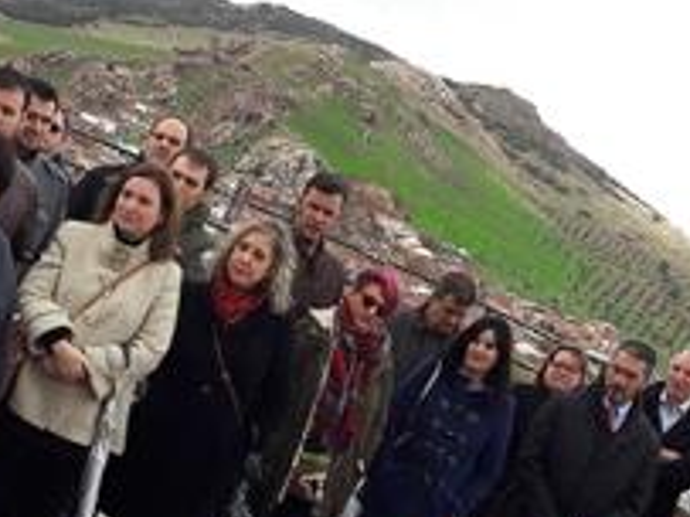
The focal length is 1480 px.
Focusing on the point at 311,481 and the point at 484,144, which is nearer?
the point at 311,481

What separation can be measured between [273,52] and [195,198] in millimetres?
33449

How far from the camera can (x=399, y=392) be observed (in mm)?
6648

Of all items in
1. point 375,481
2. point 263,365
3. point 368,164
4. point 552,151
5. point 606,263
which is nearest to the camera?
point 263,365

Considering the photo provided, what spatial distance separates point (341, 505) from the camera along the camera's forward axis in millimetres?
6358

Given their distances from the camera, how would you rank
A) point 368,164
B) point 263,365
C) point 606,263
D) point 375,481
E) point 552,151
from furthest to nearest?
point 552,151 > point 606,263 > point 368,164 > point 375,481 > point 263,365

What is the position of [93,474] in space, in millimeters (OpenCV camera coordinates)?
(-925, 793, 5373)

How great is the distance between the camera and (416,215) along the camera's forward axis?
32056mm

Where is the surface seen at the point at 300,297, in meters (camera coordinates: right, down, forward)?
(-0.17, 0.15, 5.78)

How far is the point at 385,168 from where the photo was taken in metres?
34.7

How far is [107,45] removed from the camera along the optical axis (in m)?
46.7

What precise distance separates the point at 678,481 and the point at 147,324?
3560 mm

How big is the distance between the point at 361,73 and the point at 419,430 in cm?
3370

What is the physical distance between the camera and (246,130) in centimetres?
3287

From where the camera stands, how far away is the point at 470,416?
6.50 metres

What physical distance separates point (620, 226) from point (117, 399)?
148ft

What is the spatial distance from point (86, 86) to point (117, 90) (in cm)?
74

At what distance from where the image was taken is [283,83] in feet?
120

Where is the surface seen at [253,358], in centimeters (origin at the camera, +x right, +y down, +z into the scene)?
(-35, 38, 553)

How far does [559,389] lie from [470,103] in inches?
2056

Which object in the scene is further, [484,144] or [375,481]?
[484,144]

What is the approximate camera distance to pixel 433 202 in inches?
1372

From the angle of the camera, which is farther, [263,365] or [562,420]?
[562,420]
